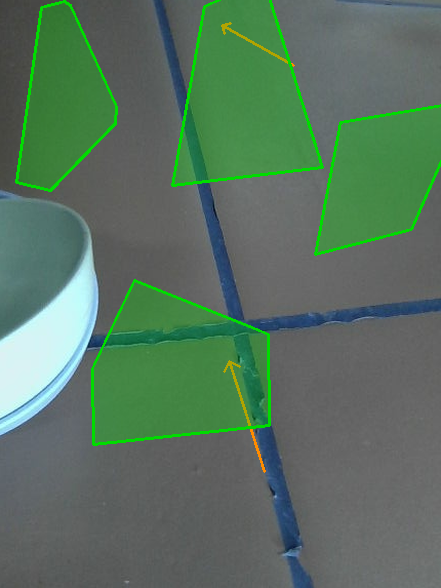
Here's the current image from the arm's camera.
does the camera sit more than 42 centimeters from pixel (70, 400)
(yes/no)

no

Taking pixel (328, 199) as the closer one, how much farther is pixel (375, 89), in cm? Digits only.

9.0

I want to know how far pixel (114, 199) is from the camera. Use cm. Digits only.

34.0

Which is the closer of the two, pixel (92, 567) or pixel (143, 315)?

pixel (92, 567)

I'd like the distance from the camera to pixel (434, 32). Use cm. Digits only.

54.8

